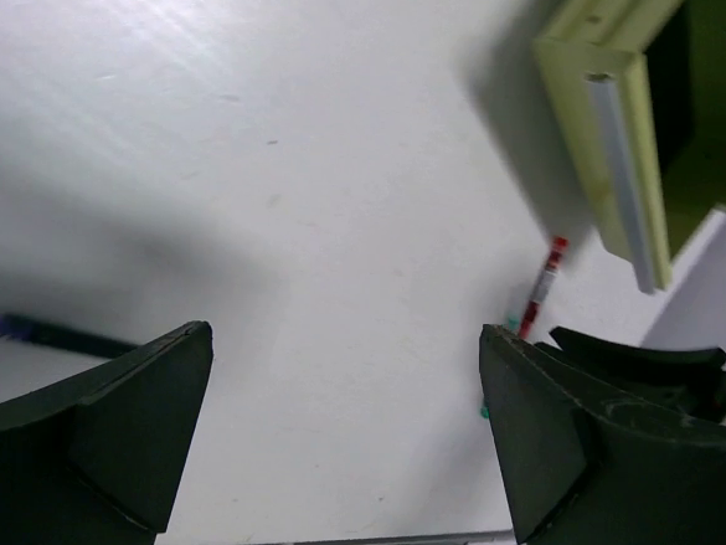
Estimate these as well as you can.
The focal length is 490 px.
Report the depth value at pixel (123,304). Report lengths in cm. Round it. 20
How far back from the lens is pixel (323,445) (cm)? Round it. 33
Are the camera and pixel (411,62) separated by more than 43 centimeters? Nope.
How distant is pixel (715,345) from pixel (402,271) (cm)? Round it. 61
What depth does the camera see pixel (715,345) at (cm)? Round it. 68
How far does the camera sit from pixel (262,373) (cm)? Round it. 26
